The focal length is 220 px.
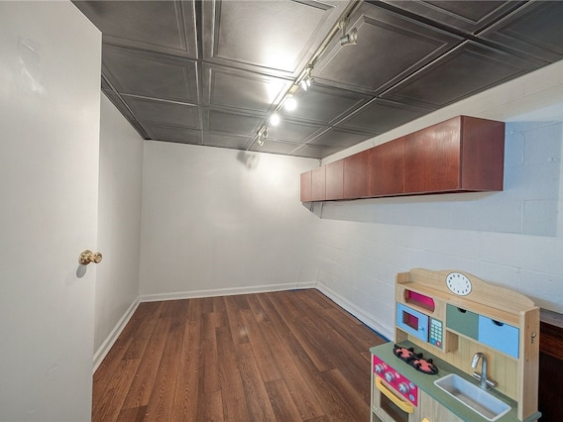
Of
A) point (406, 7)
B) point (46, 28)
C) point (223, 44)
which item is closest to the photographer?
point (46, 28)

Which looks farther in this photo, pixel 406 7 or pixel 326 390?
pixel 326 390

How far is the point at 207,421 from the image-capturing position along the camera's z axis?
1.53 meters

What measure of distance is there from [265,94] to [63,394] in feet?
7.28

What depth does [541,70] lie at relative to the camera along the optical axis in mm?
1590

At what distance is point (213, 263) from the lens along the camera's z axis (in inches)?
144

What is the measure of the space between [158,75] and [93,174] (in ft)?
3.49

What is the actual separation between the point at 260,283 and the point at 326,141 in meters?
2.60

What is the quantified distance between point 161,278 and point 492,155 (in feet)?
13.4

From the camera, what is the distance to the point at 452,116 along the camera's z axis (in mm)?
2125

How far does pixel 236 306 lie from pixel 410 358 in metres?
2.45

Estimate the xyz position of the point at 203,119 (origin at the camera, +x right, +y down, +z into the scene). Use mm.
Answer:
(-907, -1054, 2508)

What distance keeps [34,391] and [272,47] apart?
197cm

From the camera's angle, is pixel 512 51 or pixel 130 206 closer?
pixel 512 51

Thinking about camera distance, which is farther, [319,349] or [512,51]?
[319,349]

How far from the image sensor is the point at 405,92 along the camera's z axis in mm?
1922

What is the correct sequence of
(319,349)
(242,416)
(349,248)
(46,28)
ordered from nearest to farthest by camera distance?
1. (46,28)
2. (242,416)
3. (319,349)
4. (349,248)

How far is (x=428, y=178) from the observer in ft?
6.06

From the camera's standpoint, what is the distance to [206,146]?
140 inches

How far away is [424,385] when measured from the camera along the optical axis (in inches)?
49.8

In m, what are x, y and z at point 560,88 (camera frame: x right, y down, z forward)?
(1.77, -0.78, 1.52)

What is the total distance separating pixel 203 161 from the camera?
357 centimetres

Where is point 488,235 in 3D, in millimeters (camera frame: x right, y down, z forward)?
(1607, 190, 1834)
